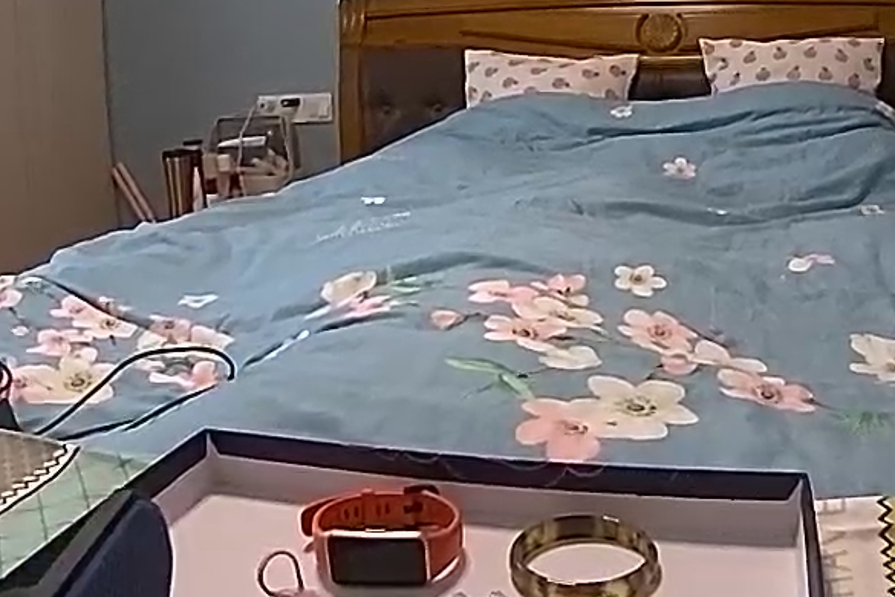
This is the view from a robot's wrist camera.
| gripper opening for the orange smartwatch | 6.4 centimeters |
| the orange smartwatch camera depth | 36.5 centimeters |
